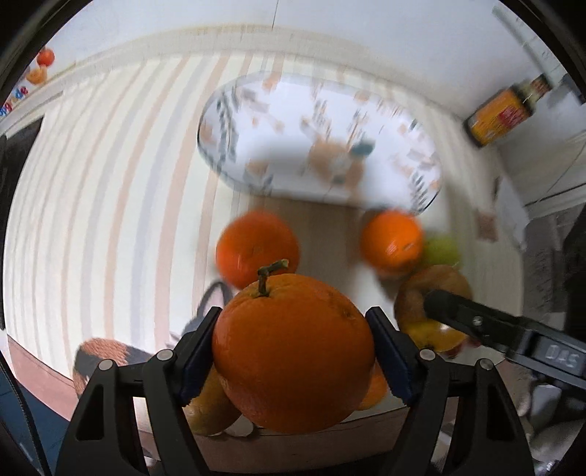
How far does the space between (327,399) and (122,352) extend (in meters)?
0.214

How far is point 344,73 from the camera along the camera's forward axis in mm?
260

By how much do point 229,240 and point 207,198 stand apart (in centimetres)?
7.4

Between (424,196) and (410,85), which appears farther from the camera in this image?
(410,85)

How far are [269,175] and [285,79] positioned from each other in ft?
0.435

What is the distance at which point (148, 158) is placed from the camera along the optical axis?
195 mm

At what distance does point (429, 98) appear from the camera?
0.957ft

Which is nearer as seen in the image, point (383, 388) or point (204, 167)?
point (383, 388)

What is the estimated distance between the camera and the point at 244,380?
0.236 ft

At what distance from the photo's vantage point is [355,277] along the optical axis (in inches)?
8.41

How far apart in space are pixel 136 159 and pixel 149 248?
10.7 centimetres

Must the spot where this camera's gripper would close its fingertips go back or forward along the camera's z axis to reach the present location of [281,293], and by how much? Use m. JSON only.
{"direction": "back", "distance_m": 0.041}

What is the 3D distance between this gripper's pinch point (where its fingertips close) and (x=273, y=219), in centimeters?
6.6

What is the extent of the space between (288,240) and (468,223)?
0.918 feet

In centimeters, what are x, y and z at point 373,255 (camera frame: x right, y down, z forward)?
(6.9, 0.6, 18.8)

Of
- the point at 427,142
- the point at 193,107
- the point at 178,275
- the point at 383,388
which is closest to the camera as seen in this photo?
the point at 383,388

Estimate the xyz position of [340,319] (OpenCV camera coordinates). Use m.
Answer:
(0.018, 0.027, 0.083)

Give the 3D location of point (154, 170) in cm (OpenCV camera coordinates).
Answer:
(-14.8, -8.2, 19.4)

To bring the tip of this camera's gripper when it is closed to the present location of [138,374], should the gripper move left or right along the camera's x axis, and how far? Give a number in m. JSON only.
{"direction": "left", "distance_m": 0.059}

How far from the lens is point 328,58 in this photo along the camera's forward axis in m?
0.254

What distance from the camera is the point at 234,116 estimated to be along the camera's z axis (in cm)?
20.6

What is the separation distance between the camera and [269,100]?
0.714ft

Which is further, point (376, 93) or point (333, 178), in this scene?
point (376, 93)

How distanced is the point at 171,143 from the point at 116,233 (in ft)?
0.371

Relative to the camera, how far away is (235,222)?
158mm

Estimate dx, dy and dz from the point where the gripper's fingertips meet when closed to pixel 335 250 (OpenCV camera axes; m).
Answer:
(0.040, -0.033, 0.084)

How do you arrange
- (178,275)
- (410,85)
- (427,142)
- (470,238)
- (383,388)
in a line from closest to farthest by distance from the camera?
(383,388) → (178,275) → (427,142) → (470,238) → (410,85)
